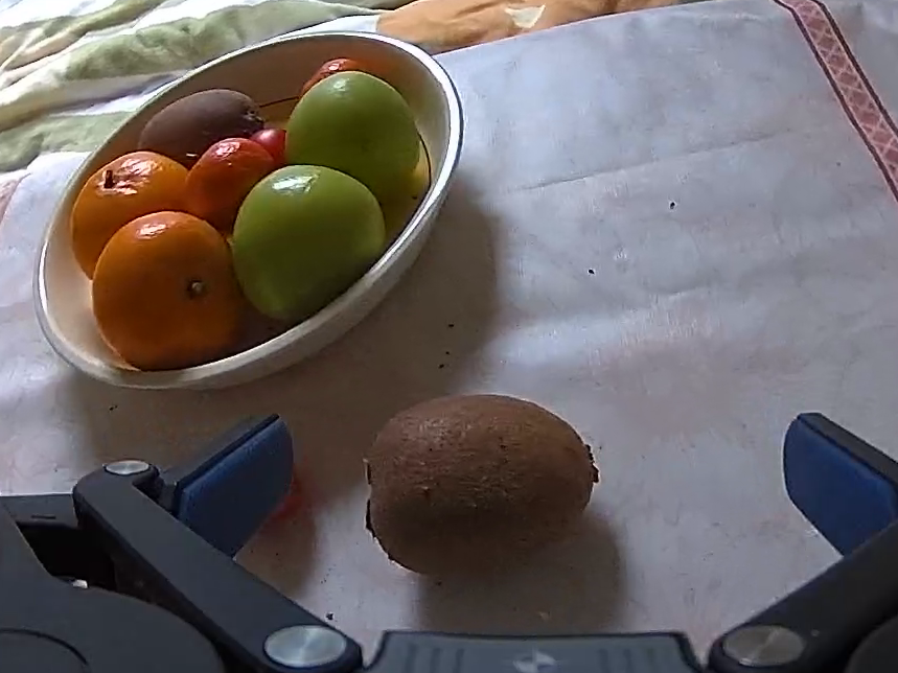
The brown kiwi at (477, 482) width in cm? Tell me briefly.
About 6.0 cm across.
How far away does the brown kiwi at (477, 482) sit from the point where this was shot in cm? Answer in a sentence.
It's roughly 19.3 cm from the lens.
